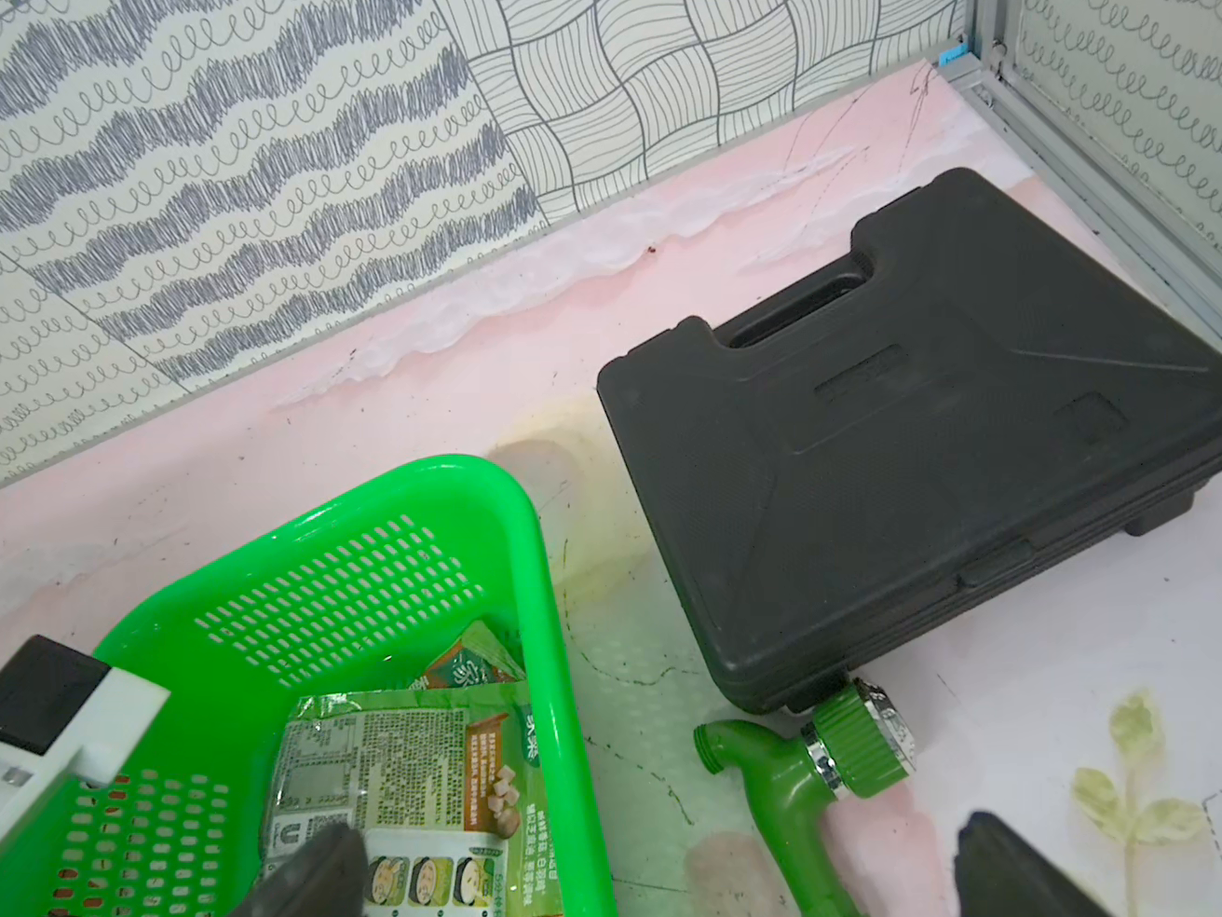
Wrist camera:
Is a small rightward camera yaw a good way to centre the black plastic tool case located at x=954, y=409?
yes

If you cut the photo in half but wanted to keep the part of the black plastic tool case located at x=954, y=409, which half would you keep, right or left?
right

